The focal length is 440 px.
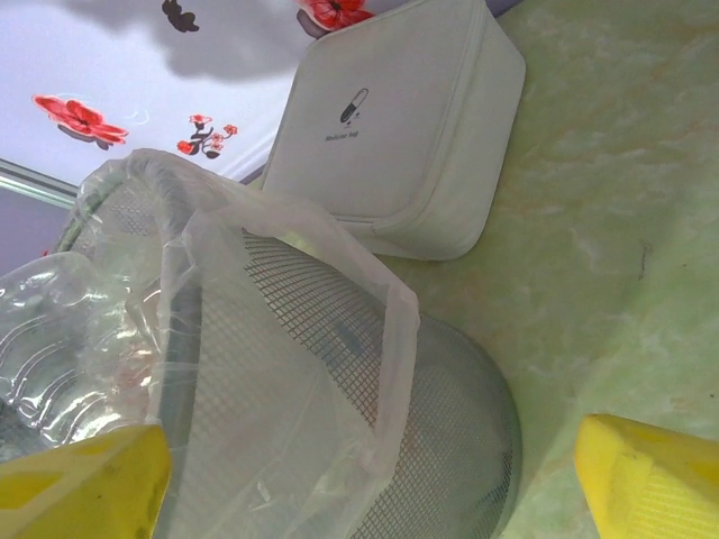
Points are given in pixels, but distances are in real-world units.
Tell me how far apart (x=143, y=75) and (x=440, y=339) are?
522 millimetres

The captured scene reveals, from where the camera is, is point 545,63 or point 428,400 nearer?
point 428,400

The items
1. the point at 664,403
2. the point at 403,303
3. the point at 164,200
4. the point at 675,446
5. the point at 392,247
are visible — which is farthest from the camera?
the point at 392,247

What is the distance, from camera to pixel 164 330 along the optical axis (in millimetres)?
126

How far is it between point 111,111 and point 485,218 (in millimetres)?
553

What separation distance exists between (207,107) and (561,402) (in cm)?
57.2

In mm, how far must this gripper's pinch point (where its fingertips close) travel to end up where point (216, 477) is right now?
51

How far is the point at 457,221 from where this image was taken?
0.369 metres

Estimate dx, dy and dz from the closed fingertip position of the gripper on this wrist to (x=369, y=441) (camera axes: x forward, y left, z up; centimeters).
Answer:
(7.1, -0.1, -2.8)

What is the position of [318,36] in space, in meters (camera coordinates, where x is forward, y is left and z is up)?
(0.510, 0.052, 0.275)

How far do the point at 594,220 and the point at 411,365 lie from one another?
22.6 cm

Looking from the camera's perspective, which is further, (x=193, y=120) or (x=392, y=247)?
(x=193, y=120)

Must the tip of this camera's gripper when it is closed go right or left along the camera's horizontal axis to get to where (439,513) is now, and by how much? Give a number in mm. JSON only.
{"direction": "right", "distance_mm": 38}

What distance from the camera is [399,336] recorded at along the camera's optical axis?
191 millimetres

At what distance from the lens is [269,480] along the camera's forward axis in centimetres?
12.7

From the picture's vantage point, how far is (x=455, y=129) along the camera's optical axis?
346 millimetres

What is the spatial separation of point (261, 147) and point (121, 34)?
23.7 cm

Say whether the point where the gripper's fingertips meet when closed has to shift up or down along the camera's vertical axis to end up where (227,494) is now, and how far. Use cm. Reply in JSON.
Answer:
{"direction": "down", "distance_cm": 2.4}

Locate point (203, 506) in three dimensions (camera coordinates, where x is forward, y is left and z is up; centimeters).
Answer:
(11.3, 4.1, -6.2)

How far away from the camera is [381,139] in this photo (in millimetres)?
387

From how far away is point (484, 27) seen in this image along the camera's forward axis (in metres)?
0.354

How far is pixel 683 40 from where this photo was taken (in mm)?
324

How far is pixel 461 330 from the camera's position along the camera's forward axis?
380 mm

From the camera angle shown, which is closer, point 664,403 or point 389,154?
point 664,403

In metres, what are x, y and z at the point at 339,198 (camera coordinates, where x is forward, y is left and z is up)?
(0.405, 0.021, 0.067)

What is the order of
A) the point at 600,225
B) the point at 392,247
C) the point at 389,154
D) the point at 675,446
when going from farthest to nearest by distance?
the point at 392,247 > the point at 389,154 > the point at 600,225 > the point at 675,446

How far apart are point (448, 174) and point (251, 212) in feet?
0.699
